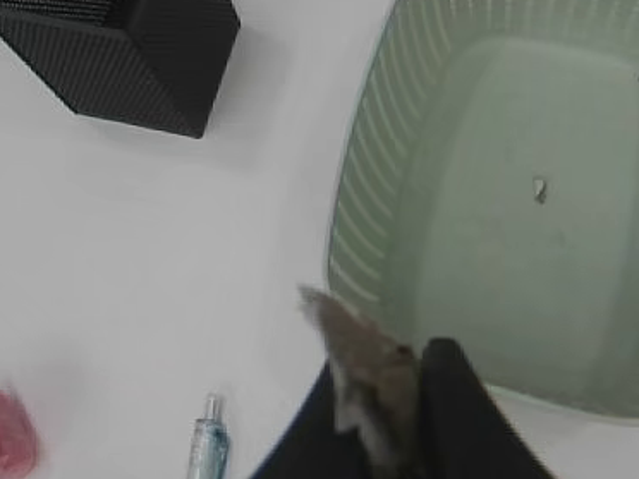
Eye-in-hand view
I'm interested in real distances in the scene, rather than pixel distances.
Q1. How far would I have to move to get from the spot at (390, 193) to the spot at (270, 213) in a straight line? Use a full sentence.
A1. The spot at (390, 193) and the spot at (270, 213) sit about 6.4cm from each other.

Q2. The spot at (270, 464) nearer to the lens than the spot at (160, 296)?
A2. yes

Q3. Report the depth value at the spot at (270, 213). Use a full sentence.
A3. The spot at (270, 213) has a depth from the camera of 42.3cm.

